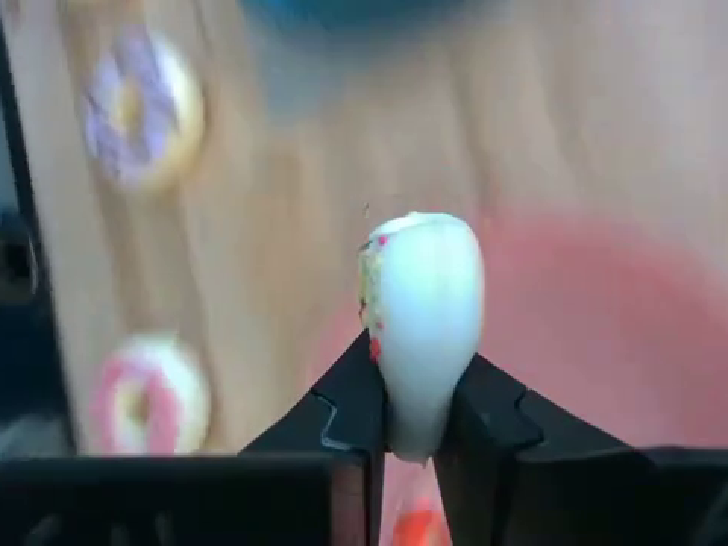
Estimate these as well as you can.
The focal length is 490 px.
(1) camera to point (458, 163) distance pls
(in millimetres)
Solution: That's 234 mm.
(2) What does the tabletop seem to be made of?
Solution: It seems to be made of wood, or something with a wood-grain look.
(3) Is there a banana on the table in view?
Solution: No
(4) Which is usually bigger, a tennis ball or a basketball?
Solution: A basketball is usually bigger than a tennis ball.
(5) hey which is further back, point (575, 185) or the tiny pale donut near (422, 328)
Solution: Point (575, 185), by depth.
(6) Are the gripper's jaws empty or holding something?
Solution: Holding something
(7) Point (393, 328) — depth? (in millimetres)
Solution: I'd estimate 88 mm.
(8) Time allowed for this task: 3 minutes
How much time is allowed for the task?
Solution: 3 minutes
